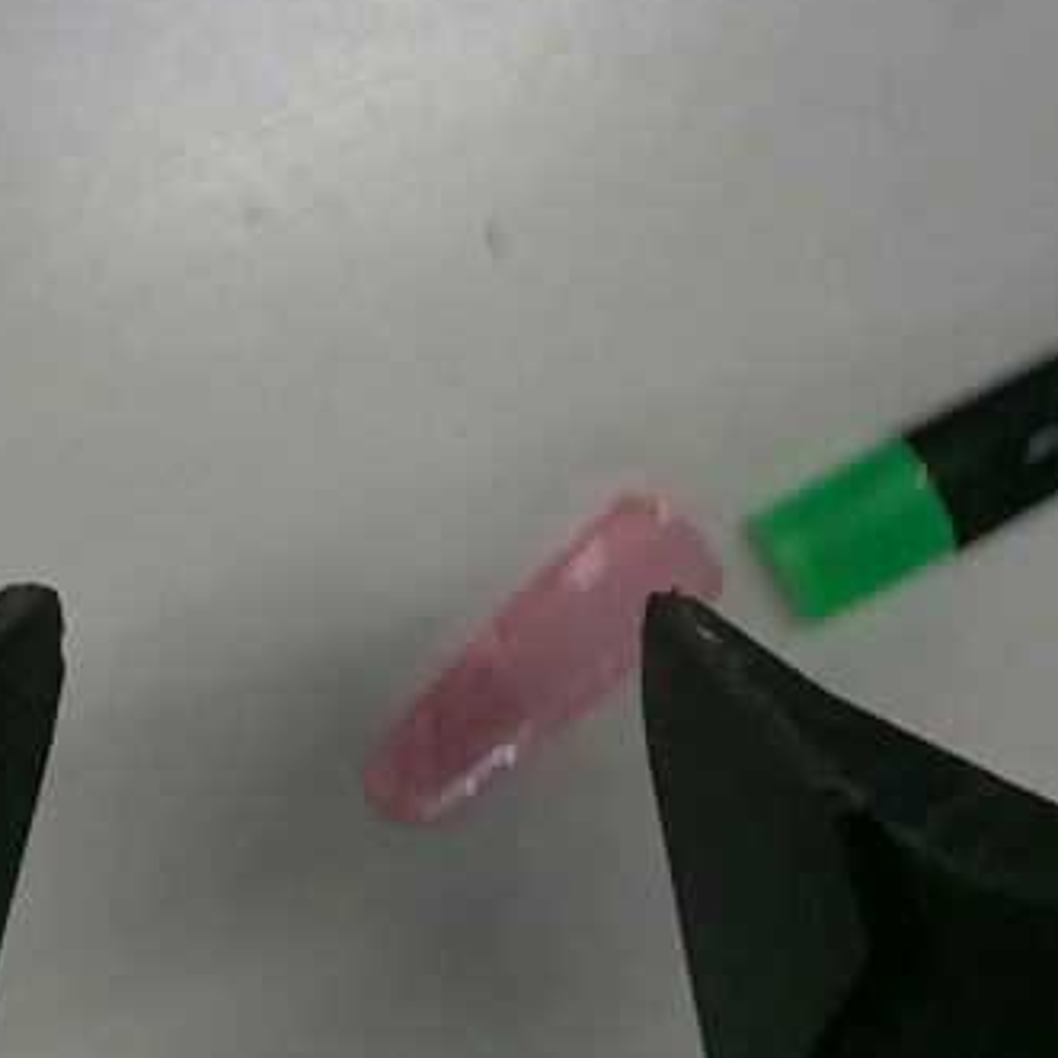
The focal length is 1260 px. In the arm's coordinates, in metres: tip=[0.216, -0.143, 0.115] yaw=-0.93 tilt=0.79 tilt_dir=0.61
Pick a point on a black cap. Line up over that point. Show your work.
Black cap: at (1008, 445)
Going straight down, the gripper lands at: (354, 509)
Gap right in the image: about 0.125 m
Gap up in the image: about 0.014 m
Image right, in the arm's axes = (cos(yaw), sin(yaw)) = (cos(-0.93), sin(-0.93)) = (0.598, -0.802)
Image up, in the arm's axes = (-sin(yaw), cos(yaw)) = (0.802, 0.598)
Move = gap right * image right + gap up * image up = 0.125 * (0.598, -0.802) + 0.014 * (0.802, 0.598) = (0.086, -0.092) m
New position = tip + move = (0.216, -0.143) + (0.086, -0.092) = (0.302, -0.235) m
Length of the move = sqrt(0.086^2 + (-0.092)^2) = 0.126 m
Already lined up (within 0.02 m)? 0.126 >= 0.02, so no
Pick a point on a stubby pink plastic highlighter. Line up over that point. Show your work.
Stubby pink plastic highlighter: at (538, 698)
Going straight down, the gripper lands at: (354, 509)
Gap right in the image: about 0.037 m
Gap up in the image: about -0.036 m
Image right, in the arm's axes = (cos(yaw), sin(yaw)) = (cos(-0.93), sin(-0.93)) = (0.598, -0.802)
Image up, in the arm's axes = (-sin(yaw), cos(yaw)) = (0.802, 0.598)
Move = gap right * image right + gap up * image up = 0.037 * (0.598, -0.802) + (-0.036) * (0.802, 0.598) = (-0.007, -0.051) m
New position = tip + move = (0.216, -0.143) + (-0.007, -0.051) = (0.209, -0.194) m
Length of the move = sqrt((-0.007)^2 + (-0.051)^2) = 0.051 m
Already lined up (within 0.02 m)? 0.051 >= 0.02, so no
